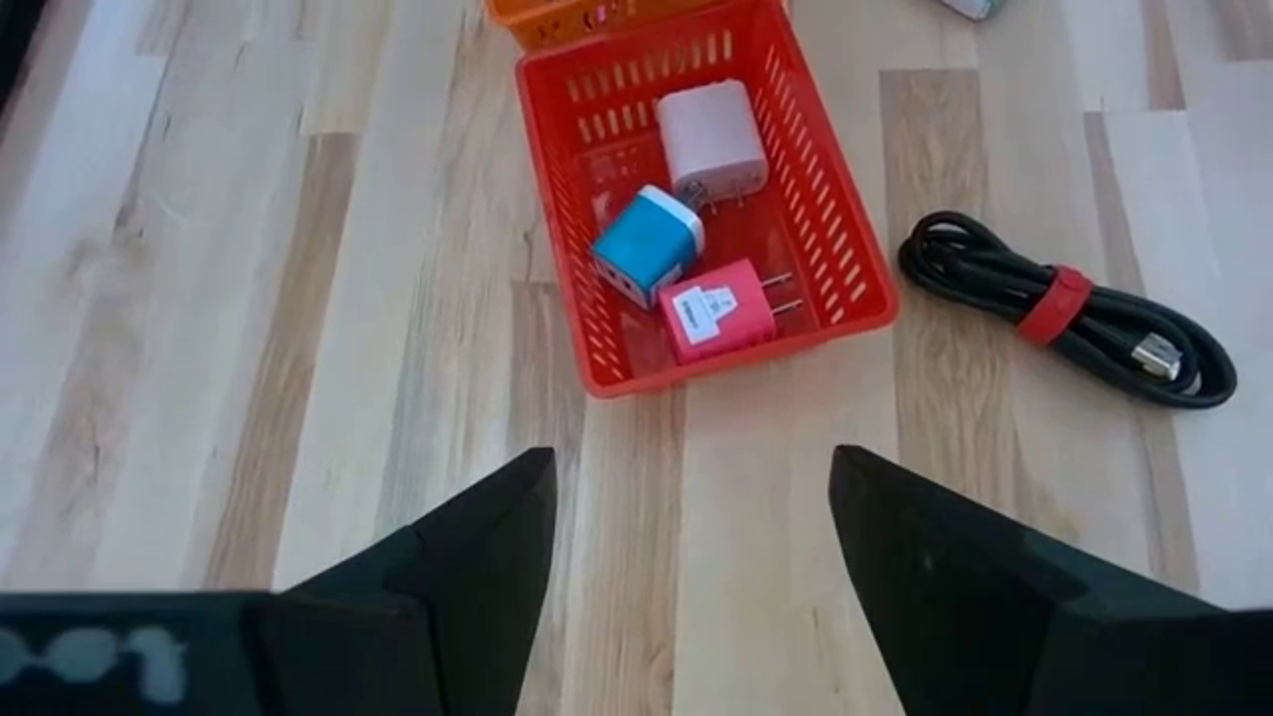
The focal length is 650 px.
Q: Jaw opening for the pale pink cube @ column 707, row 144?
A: 4.3 centimeters
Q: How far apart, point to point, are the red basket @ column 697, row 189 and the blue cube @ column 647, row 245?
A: 3.9 centimeters
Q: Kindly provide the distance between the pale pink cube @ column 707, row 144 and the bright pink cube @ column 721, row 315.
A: 8.3 centimeters
